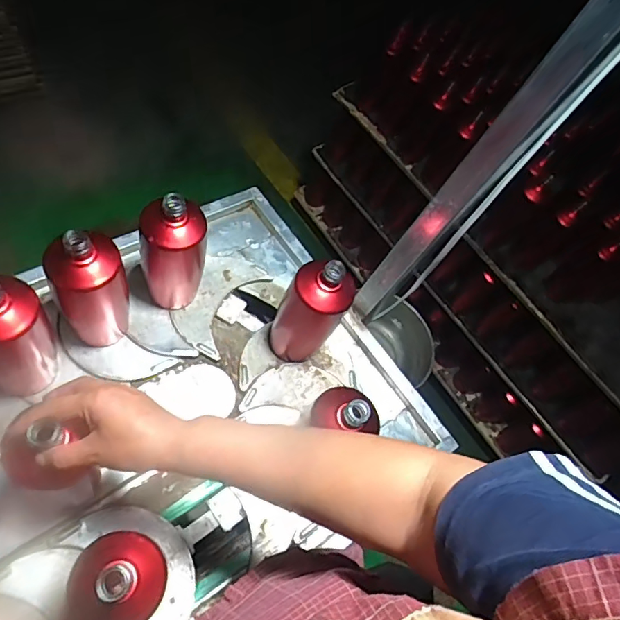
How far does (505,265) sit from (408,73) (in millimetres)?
522

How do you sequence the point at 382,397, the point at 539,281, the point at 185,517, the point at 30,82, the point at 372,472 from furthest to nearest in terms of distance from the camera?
the point at 30,82 > the point at 539,281 > the point at 382,397 > the point at 185,517 > the point at 372,472

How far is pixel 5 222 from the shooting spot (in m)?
1.551

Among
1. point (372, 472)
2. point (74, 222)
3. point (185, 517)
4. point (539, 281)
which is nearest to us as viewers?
point (372, 472)

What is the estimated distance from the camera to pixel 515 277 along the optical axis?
1241 mm

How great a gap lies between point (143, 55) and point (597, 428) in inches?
65.31

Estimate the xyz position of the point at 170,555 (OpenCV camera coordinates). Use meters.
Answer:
(-0.162, 0.287, 0.585)

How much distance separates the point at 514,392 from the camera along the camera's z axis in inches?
52.30

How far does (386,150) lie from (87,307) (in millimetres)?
915

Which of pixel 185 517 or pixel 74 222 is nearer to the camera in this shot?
pixel 185 517

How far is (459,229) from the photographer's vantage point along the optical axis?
0.635 m

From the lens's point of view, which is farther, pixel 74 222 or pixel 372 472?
pixel 74 222

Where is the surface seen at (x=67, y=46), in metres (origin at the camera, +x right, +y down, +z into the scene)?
(-0.711, -0.774, 1.469)

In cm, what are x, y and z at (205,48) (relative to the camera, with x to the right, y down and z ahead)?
(-32.9, -82.4, 157.8)

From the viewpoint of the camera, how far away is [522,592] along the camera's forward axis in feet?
0.770

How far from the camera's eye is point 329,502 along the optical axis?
36.5 centimetres

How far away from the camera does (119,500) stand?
0.615 meters

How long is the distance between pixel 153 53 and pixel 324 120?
0.601 m

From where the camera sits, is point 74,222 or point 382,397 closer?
point 382,397

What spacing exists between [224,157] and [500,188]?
134.9 centimetres

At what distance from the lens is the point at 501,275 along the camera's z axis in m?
1.204

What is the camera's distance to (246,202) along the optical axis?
2.826 ft

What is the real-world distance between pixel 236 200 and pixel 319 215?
84.9 cm
